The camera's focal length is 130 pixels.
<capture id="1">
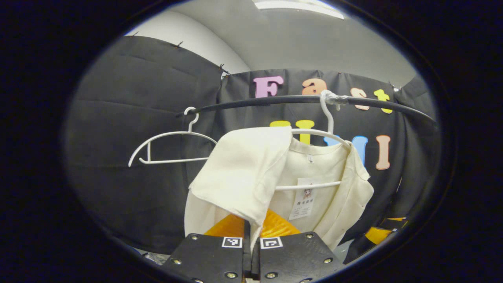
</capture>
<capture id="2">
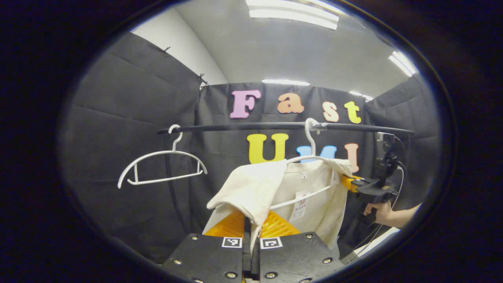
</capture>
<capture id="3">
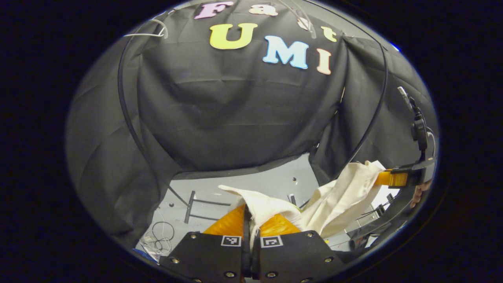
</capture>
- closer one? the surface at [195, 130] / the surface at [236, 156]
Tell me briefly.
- The surface at [195, 130], I think.
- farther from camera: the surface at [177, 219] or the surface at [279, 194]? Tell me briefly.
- The surface at [279, 194] is more distant.
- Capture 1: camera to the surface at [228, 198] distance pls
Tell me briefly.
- The surface at [228, 198] sits about 11.3 cm away.
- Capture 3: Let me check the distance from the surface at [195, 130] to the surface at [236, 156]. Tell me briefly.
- My estimate is 46.0 cm.
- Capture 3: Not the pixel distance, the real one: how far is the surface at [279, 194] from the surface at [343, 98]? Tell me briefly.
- approx 123.7 cm
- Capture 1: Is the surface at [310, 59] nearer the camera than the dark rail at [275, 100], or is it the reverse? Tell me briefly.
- The closer one is the dark rail at [275, 100].
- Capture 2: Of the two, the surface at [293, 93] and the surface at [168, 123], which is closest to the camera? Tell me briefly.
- That's the surface at [168, 123].
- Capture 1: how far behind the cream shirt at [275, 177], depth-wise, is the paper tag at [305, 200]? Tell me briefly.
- Just about 6.7 cm.
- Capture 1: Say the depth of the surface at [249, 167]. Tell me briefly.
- The depth is 14.2 cm.
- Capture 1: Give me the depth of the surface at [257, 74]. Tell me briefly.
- Roughly 114.8 cm from the viewpoint.
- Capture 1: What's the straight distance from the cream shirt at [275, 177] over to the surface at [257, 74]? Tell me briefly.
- I'd say 133.6 cm.
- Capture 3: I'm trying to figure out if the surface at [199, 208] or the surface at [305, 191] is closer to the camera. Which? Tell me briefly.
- That's the surface at [199, 208].
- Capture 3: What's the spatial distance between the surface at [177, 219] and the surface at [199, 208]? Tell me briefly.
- That's roughly 22.6 cm.
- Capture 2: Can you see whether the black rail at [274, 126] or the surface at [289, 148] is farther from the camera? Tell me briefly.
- Looks like the surface at [289, 148].
